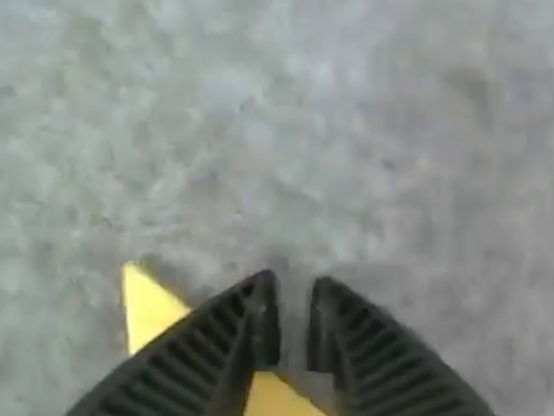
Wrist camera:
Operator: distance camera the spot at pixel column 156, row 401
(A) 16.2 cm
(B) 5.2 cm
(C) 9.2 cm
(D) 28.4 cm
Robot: C
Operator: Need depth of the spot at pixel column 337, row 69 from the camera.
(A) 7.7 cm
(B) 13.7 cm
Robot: B
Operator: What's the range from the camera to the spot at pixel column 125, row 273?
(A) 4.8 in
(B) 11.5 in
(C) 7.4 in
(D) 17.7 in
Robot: A
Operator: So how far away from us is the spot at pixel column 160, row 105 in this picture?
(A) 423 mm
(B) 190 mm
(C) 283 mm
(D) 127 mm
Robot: D
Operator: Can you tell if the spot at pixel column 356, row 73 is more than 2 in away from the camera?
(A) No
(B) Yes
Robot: B
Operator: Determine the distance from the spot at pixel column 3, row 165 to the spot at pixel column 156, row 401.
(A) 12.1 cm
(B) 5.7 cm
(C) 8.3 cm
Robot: B
